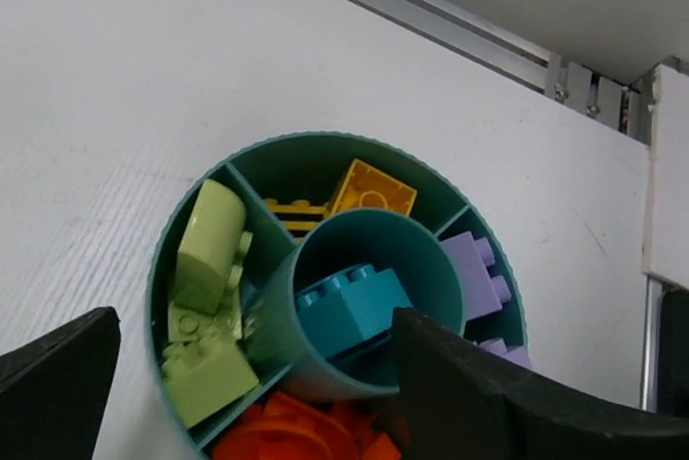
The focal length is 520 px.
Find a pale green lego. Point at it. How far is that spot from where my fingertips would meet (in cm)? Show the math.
Where the fingertips would meet: at (251, 319), depth ≈ 14.9 cm
Pale green lego: at (207, 374), depth ≈ 18.7 cm
Forward = object depth - fingertip depth = 18.7 - 14.9 = 3.8 cm
Right of the fingertips ≈ -1.7 cm
Down from the fingertips ≈ 2.4 cm
Distance = sqrt(forward^2 + right^2 + down^2) = sqrt(3.8^2 + (-1.7)^2 + 2.4^2) = 4.8 cm
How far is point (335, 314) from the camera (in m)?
0.175
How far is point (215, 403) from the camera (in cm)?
18.3
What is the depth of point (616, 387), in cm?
32.3
